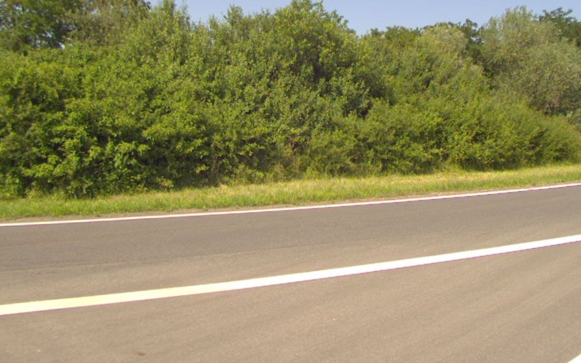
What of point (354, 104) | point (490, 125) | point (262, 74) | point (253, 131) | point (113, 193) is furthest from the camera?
point (490, 125)

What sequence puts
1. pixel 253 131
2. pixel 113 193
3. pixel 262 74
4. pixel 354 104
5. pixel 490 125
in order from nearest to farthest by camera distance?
1. pixel 113 193
2. pixel 253 131
3. pixel 262 74
4. pixel 354 104
5. pixel 490 125

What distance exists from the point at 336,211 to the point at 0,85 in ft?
27.7

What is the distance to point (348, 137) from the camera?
64.5 ft

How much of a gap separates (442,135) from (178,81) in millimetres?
11428

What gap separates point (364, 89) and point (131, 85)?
9232mm

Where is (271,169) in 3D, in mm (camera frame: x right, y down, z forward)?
(-580, -359, 17529)

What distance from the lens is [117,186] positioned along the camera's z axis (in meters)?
14.0

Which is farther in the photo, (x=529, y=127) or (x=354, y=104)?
(x=529, y=127)

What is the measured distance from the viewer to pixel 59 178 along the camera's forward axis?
13.5 meters

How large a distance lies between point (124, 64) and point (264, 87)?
463 centimetres

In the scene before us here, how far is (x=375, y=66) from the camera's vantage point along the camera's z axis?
23717 mm

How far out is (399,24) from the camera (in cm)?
6118

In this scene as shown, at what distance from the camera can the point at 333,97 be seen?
21.3 metres

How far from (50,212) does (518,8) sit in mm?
52176

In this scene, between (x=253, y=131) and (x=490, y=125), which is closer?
(x=253, y=131)

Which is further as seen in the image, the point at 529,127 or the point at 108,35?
the point at 108,35

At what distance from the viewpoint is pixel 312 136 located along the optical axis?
19000 millimetres

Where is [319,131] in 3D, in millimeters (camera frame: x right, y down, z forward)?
(965, -1643, 19202)

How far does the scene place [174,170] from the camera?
15.2 metres

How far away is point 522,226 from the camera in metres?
9.06

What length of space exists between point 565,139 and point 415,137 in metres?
12.2

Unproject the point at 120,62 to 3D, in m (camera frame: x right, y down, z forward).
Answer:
(-5.66, -3.79, 18.26)
